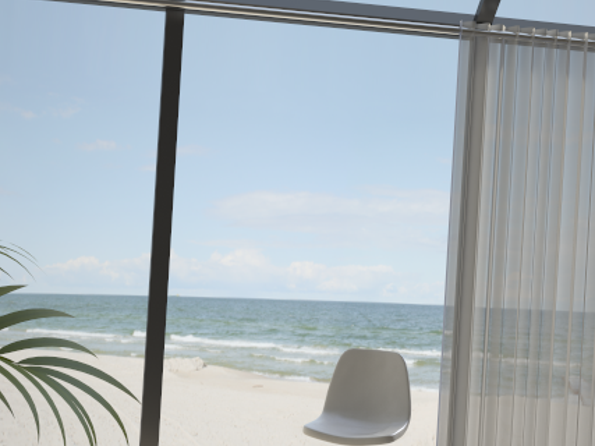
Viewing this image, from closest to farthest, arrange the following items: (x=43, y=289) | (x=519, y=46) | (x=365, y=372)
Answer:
1. (x=365, y=372)
2. (x=519, y=46)
3. (x=43, y=289)

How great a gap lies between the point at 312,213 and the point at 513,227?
10244 millimetres

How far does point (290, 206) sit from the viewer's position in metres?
15.6

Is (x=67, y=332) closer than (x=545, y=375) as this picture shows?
No

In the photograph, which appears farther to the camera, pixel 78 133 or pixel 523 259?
pixel 78 133

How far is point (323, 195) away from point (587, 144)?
10.2m

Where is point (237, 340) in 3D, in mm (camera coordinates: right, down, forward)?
(-754, 1485, 15614)

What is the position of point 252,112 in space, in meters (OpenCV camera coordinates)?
(-0.56, -1.40, 15.60)

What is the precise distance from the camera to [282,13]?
5175 millimetres

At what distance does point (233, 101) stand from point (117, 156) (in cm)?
161

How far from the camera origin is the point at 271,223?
1563cm

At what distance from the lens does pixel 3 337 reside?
15.1 m

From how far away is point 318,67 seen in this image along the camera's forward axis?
51.4 feet

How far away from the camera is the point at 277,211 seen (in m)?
15.6

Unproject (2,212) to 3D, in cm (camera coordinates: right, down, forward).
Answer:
(-358, -13, 1502)

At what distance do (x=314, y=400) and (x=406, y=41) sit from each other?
4719 mm

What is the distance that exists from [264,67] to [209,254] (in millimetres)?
2459

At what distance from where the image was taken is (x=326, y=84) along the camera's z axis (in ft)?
51.4

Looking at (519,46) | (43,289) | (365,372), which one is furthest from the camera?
(43,289)

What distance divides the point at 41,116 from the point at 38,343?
13.9 m

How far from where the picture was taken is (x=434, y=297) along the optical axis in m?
15.7

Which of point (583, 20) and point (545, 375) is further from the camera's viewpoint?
point (583, 20)

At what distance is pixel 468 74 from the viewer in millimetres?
5358
